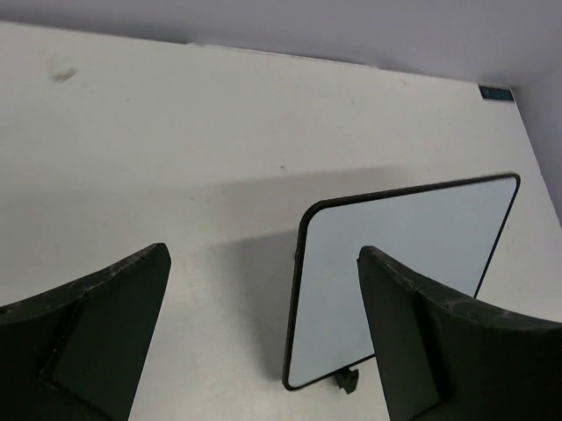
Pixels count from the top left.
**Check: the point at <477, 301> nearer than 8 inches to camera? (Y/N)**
Y

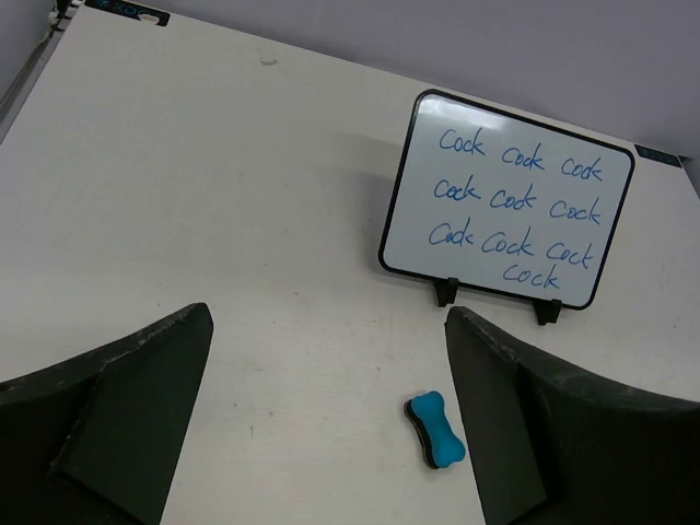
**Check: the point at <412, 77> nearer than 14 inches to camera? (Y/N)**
N

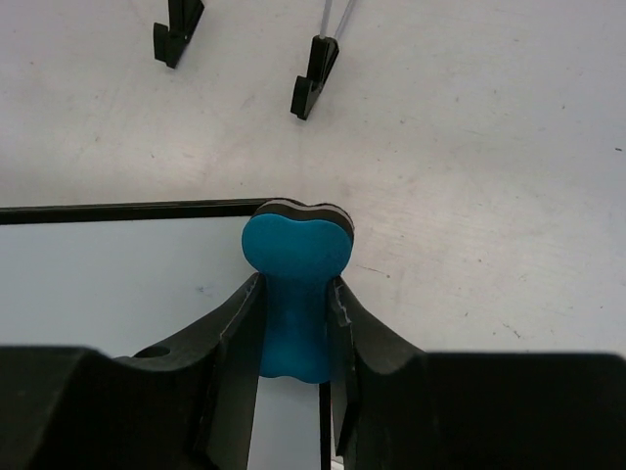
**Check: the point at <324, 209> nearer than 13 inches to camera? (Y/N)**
Y

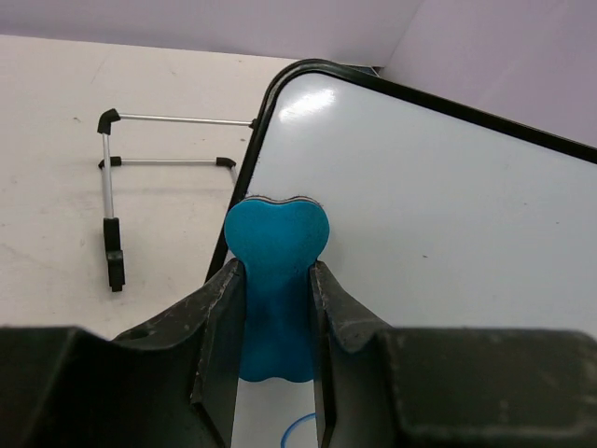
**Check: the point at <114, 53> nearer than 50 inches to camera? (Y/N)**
Y

